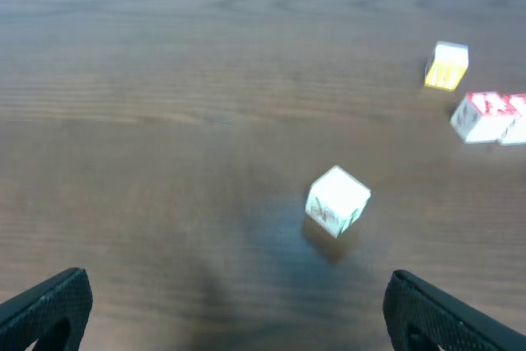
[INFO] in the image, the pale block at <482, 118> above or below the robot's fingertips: above
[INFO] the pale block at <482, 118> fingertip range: 281 mm
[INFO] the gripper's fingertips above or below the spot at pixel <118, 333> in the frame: above
